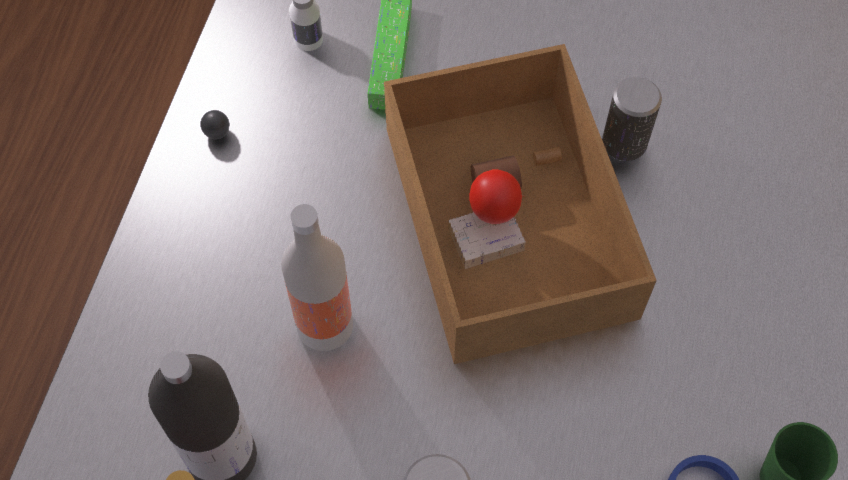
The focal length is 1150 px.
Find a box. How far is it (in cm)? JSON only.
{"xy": [389, 48], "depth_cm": 170.8}
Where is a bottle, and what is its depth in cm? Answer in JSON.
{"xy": [316, 283], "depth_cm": 135.2}
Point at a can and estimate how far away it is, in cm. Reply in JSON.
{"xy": [631, 118], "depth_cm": 156.1}
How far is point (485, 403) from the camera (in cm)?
148.9
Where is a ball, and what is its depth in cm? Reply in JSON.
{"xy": [214, 124], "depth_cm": 164.4}
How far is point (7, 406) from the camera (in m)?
2.187
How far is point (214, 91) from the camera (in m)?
1.718
